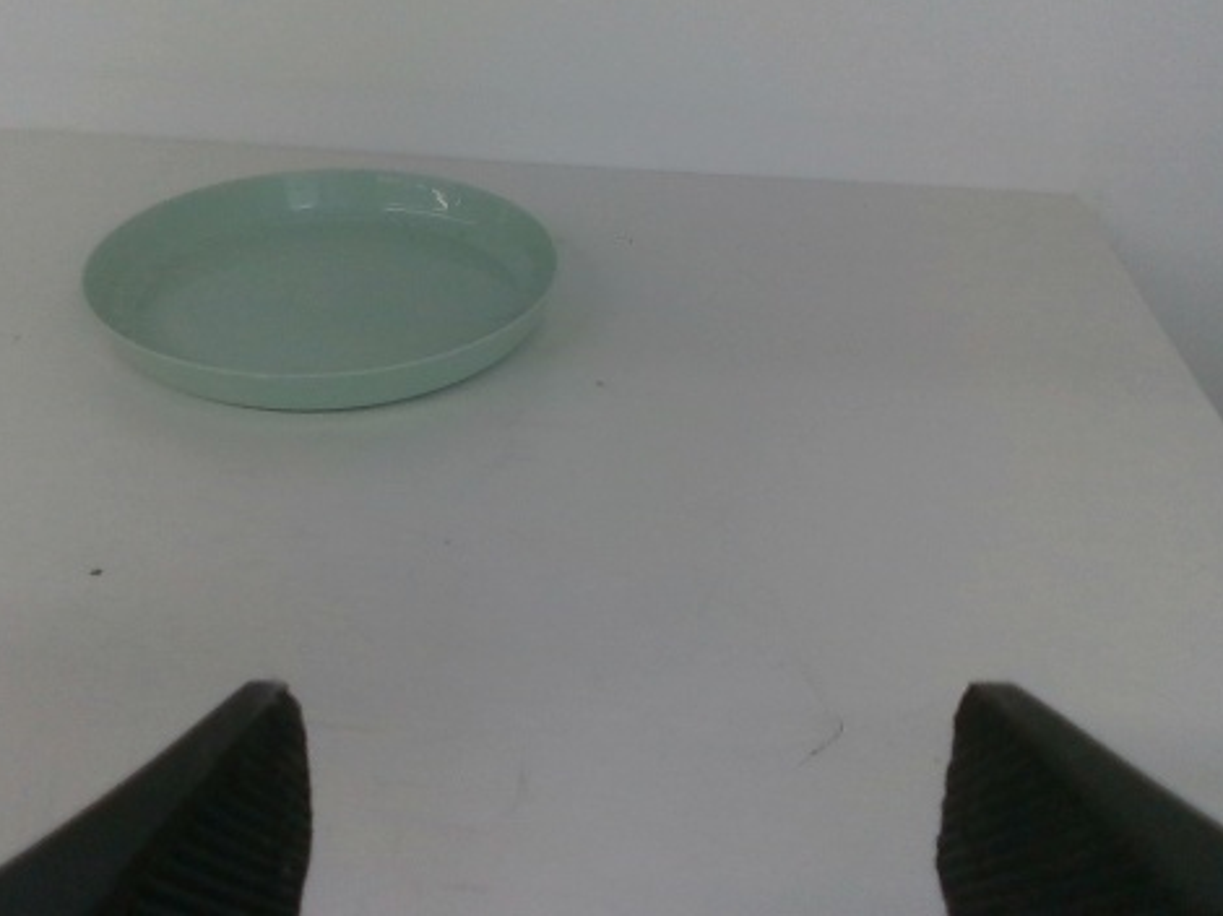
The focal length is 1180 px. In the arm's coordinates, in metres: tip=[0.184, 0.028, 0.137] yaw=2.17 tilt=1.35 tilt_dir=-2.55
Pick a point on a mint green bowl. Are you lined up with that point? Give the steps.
Mint green bowl: at (308, 290)
Spot straight below the gripper: below the image
Offset right in the image ≈ -0.114 m
Offset up in the image ≈ 0.359 m
Image right, in the arm's axes = (cos(yaw), sin(yaw)) = (cos(2.17), sin(2.17)) = (-0.564, 0.826)
Image up, in the arm's axes = (-sin(yaw), cos(yaw)) = (-0.826, -0.564)
Move = offset right · image right + offset up · image up = -0.114 · (-0.564, 0.826) + 0.359 · (-0.826, -0.564) = (-0.232, -0.297) m
New position = tip + move = (0.184, 0.028) + (-0.232, -0.297) = (-0.048, -0.269) m
Length of the move = √((-0.232)² + (-0.297)²) = 0.377 m
Lined up (within 0.02 m)? 0.377 ≥ 0.02, so no
